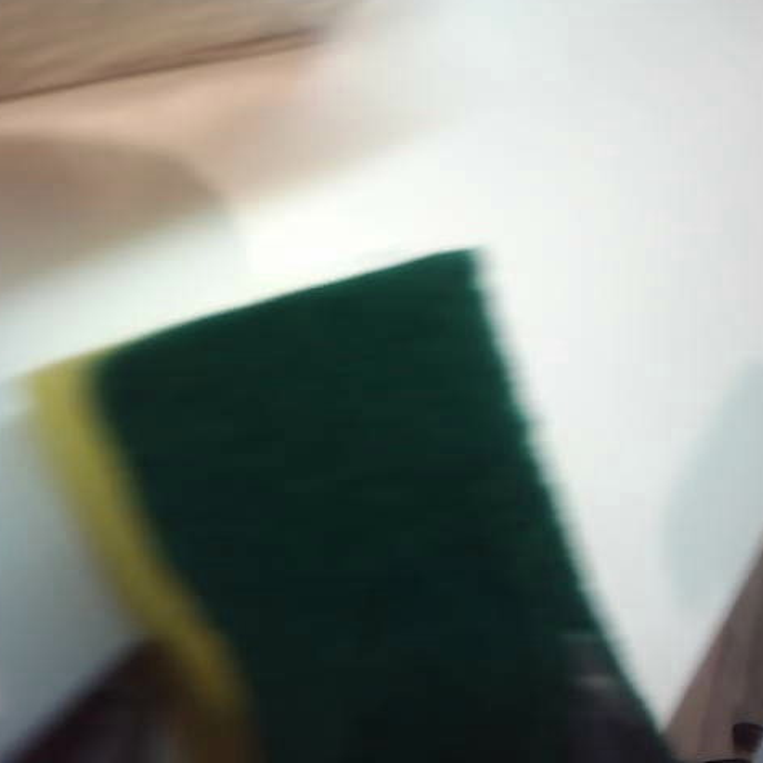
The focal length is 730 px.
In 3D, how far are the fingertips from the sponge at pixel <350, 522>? About 1.9 cm
